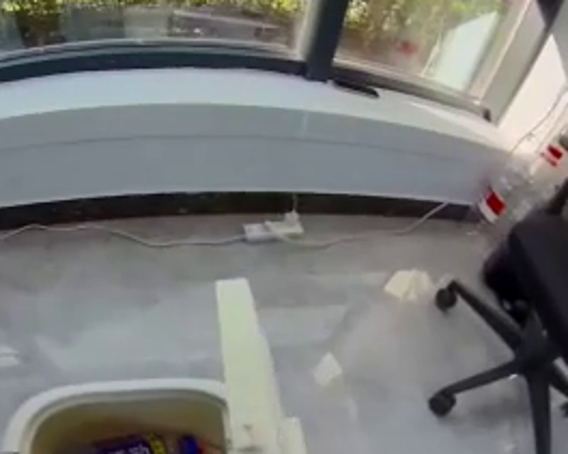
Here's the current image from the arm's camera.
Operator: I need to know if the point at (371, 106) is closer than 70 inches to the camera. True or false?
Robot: True
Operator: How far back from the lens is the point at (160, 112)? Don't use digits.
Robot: Thirty-one inches
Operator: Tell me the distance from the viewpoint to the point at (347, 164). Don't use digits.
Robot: Forty-three inches
